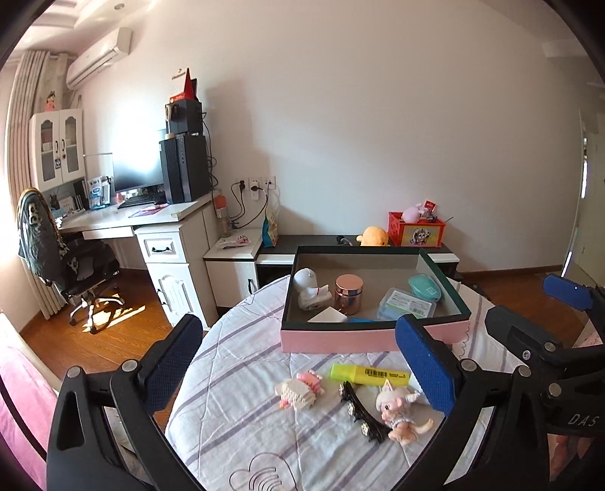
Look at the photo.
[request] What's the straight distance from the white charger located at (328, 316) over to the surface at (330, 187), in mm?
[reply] 1187
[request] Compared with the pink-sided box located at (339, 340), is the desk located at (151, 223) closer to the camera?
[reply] No
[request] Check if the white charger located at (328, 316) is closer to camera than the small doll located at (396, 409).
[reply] No
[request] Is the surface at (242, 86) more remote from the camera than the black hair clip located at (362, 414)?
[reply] Yes
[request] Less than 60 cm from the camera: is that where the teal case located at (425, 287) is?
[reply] Yes
